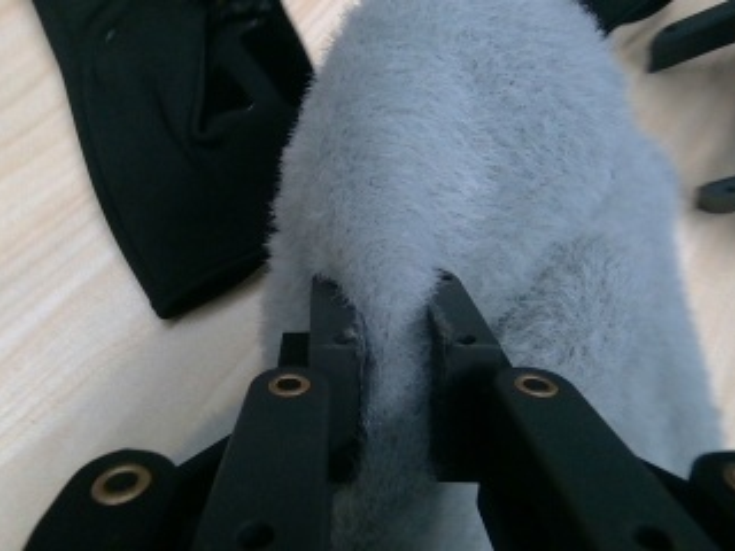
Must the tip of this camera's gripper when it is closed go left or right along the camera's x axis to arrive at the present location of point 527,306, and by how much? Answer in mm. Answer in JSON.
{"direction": "right", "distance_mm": 31}

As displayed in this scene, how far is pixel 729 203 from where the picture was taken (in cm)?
22.6

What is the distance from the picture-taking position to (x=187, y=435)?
0.163 metres

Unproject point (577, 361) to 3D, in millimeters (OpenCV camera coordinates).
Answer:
(42, 17, 102)

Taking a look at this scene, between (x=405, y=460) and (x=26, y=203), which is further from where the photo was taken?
(x=26, y=203)

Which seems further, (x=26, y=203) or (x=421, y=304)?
(x=26, y=203)

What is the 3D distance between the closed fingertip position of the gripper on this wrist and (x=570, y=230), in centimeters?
4.8

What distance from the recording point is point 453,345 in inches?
3.14

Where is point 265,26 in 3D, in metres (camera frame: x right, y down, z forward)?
(-0.043, -0.105, 0.207)

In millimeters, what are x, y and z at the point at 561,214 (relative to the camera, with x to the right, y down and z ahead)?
(44, -14, 117)

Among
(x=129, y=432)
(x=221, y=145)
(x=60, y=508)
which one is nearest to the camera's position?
(x=60, y=508)

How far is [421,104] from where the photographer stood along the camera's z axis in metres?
0.099

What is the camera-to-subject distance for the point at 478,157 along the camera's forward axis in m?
0.104

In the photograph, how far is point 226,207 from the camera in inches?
6.97

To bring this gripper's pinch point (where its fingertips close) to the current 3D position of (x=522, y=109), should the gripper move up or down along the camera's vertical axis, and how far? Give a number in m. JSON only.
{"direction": "up", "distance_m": 0.044}

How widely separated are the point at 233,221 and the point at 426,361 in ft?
0.363

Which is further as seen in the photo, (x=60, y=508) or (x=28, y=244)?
(x=28, y=244)

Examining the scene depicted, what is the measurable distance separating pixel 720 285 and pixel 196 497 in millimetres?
251

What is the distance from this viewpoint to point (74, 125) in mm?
188

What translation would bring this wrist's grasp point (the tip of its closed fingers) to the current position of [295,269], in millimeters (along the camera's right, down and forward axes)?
(-20, -9, 4)

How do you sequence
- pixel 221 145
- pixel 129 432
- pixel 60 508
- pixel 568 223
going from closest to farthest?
pixel 60 508 < pixel 568 223 < pixel 129 432 < pixel 221 145

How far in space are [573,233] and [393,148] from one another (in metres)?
0.051

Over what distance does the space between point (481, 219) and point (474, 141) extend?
0.016 meters

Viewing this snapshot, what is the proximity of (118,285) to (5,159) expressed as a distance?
0.066m

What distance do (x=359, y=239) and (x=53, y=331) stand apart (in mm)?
129

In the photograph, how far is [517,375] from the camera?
0.252 feet

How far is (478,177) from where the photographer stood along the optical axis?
4.09 inches
